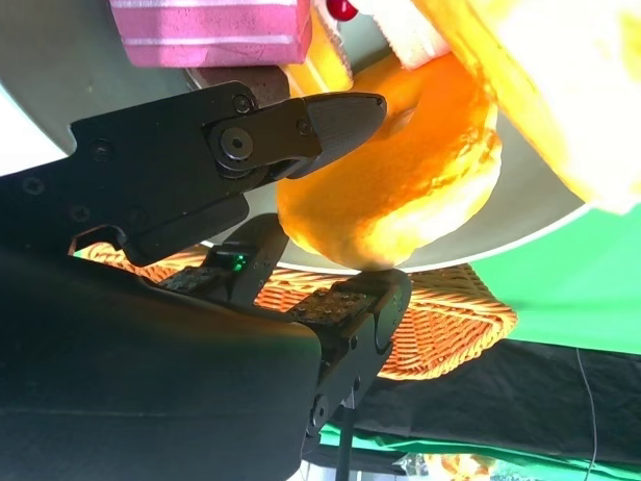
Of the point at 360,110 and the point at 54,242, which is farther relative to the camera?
the point at 360,110

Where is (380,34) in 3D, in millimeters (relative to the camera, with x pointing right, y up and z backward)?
(28, 96, -187)

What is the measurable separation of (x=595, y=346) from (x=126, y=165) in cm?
56.5

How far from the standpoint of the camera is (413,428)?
2.568ft

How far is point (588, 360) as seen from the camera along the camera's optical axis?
80.9 cm

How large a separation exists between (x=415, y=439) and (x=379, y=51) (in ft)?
2.575

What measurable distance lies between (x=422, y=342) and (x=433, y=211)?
280mm

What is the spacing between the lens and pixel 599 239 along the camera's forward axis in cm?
30.2

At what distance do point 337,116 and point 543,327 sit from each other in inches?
17.70

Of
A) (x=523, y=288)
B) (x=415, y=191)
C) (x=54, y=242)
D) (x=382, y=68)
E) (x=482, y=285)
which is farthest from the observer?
(x=523, y=288)

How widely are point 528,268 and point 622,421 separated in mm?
646

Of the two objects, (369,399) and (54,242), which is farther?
(369,399)

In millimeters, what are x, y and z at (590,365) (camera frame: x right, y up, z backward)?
(550, -256, -803)

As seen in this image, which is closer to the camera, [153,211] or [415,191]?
[153,211]

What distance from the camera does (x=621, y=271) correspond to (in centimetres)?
33.4

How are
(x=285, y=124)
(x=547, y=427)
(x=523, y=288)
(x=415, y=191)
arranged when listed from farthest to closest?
(x=547, y=427), (x=523, y=288), (x=415, y=191), (x=285, y=124)

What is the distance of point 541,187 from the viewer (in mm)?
183

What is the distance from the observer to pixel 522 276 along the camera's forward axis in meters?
0.362

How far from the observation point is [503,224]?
19.2cm

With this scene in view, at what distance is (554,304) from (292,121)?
0.404 m

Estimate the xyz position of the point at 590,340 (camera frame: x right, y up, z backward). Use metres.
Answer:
(0.319, -0.119, -0.465)

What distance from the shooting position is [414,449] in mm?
816

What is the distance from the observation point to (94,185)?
0.069 meters
